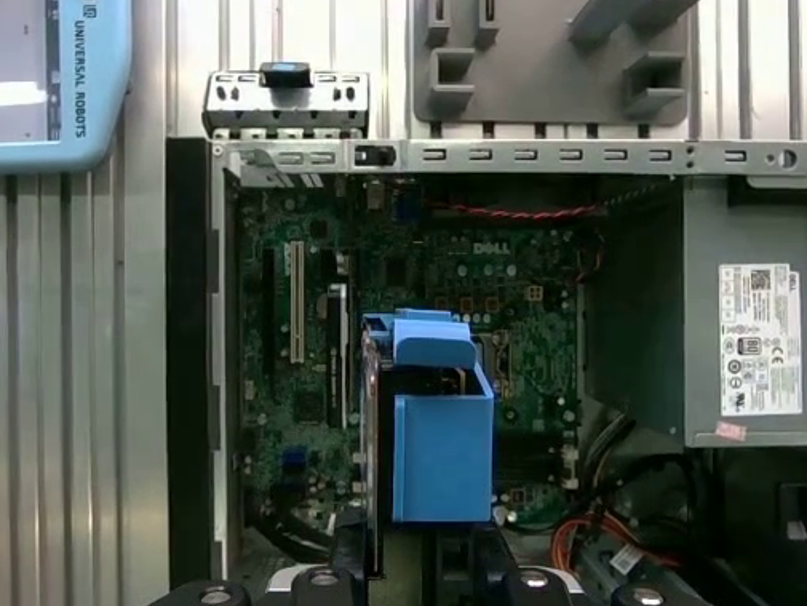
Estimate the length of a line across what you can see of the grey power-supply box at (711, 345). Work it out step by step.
True span: about 13.6 cm
Endpoints: (709, 178), (713, 445)
Span in pixels = sqrt((713 - 709)^2 + (445 - 178)^2) = 267 px
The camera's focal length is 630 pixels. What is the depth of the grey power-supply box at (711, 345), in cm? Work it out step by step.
Distance = focal length * true span / span in pixels = 630 * 13.6 / 267 = 32.1 cm
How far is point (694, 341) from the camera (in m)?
0.321
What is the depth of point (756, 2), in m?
0.483
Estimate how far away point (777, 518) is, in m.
0.326
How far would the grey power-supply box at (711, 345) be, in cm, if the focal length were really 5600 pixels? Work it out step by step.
Distance = focal length * true span / span in pixels = 5600 * 13.6 / 267 = 285.2 cm
